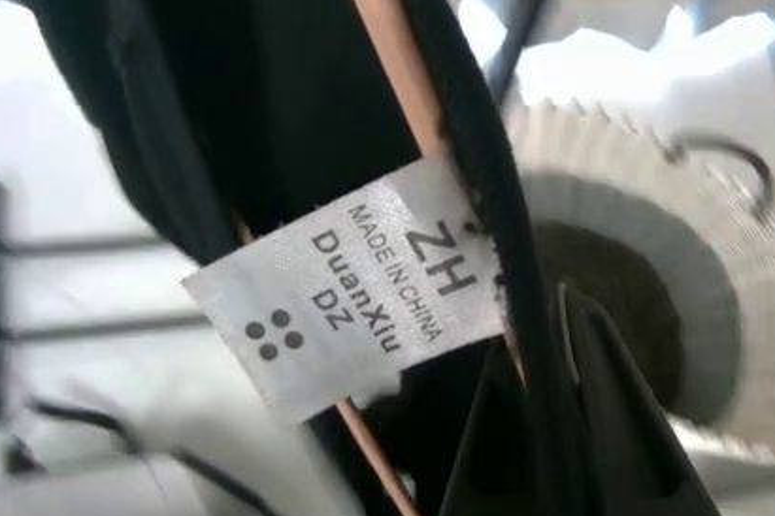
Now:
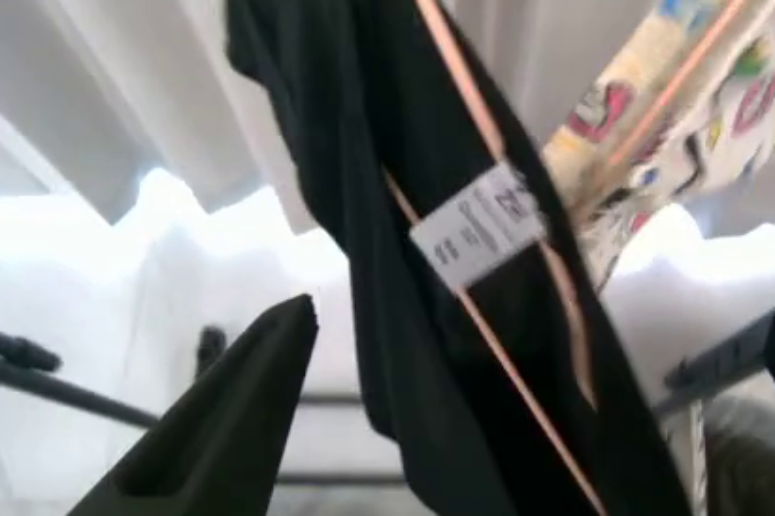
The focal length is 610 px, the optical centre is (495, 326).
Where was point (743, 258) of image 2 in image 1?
[573, 69]
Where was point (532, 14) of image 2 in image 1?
out of view
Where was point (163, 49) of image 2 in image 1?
out of view
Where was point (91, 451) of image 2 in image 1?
out of view
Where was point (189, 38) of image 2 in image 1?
out of view
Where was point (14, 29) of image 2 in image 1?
out of view
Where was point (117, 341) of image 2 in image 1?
out of view
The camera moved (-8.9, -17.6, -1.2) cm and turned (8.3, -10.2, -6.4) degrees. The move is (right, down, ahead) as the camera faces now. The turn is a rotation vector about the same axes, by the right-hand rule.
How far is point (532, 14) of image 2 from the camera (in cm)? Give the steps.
Same point in image 1: out of view, so can't triangulate
Depth ≈ 75.7 cm
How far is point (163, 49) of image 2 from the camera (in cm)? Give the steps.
Same point in image 1: out of view, so can't triangulate
Depth ≈ 82.9 cm
